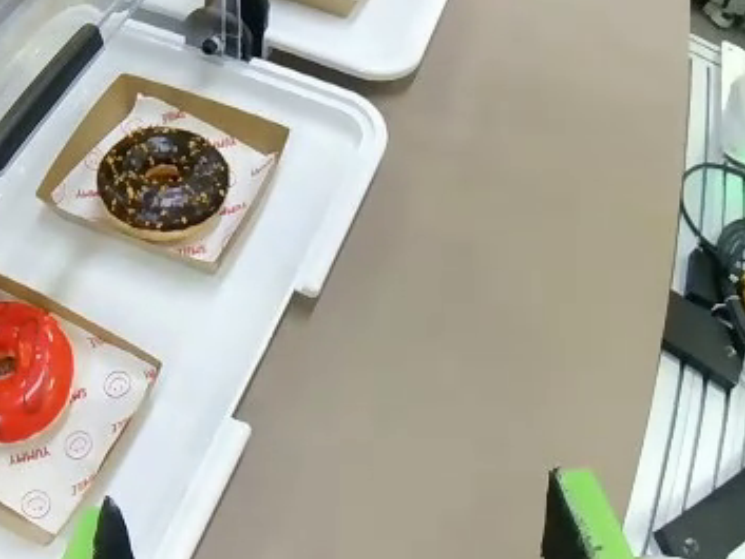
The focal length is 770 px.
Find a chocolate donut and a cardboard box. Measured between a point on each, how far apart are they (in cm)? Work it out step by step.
Chocolate donut: pixel (161, 176), depth ≈ 53.0 cm
Cardboard box: pixel (256, 131), depth ≈ 56.7 cm
Difference in the image plane ≈ 7.6 cm
Depth difference = 56.7 − 53.0 = 3.7 cm
Total distance = √(difference in the image plane² + depth difference²) = √(7.6² + 3.7²) = 8.5 cm
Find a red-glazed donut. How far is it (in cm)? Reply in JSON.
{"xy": [3, 365], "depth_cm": 46.0}
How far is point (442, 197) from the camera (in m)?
0.573
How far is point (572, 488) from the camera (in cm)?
11.9
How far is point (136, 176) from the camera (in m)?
0.523
